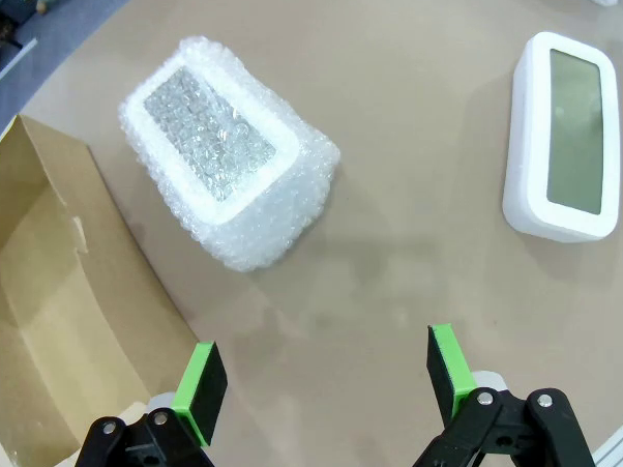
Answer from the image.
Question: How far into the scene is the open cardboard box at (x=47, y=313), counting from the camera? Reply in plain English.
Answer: About 286 millimeters.

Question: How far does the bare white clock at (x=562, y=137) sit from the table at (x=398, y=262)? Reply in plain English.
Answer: Just about 134 millimeters.

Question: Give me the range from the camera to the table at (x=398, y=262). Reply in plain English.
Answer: Around 242 millimeters.

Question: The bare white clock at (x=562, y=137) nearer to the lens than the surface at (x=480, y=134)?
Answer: yes

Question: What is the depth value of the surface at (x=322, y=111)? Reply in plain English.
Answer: Depth: 262 millimeters.

